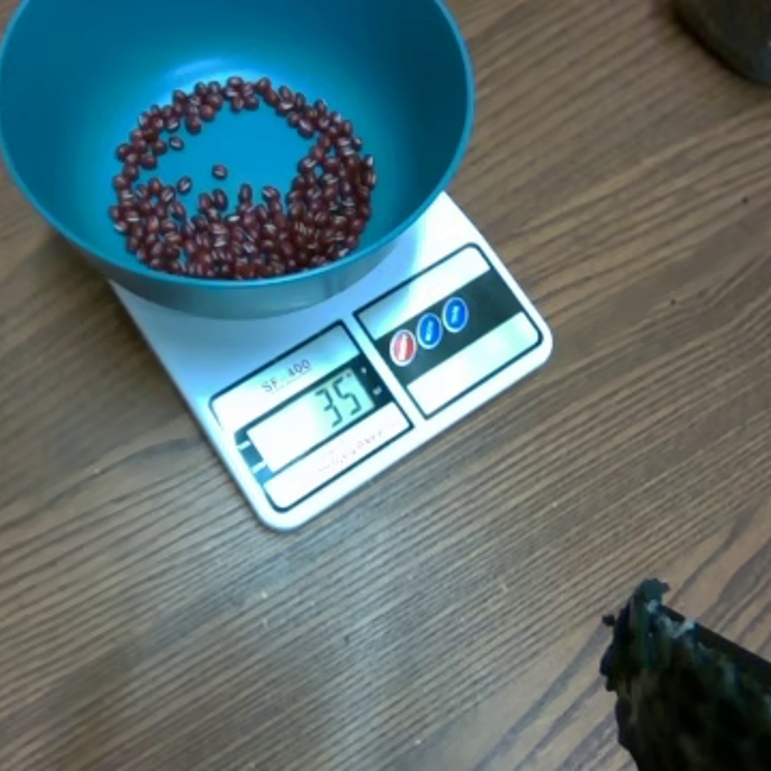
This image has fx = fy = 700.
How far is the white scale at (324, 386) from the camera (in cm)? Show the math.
Physical size: about 15.1 cm
Edge pixels: (196, 414), (480, 234)
Size in the image = sqrt((480 - 196)^2 + (414 - 234)^2) = 336 px
Depth = focal length * physical size / size in the image = 700 * 15.1 / 336 = 31.5 cm
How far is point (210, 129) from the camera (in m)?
0.307
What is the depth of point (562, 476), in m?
0.302
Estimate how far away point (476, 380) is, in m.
0.301
